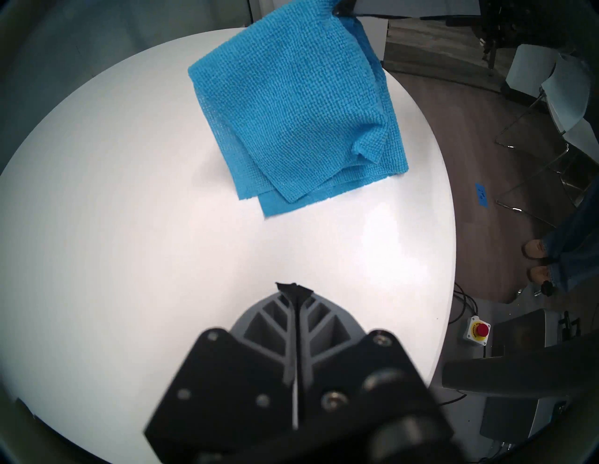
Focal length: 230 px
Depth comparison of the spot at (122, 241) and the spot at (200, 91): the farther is the spot at (122, 241).
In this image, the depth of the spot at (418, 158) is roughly 196 millimetres.
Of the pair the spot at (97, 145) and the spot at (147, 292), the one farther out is the spot at (97, 145).
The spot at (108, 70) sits 467 millimetres from the camera.
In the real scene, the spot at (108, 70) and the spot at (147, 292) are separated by 687 millimetres, point to point.
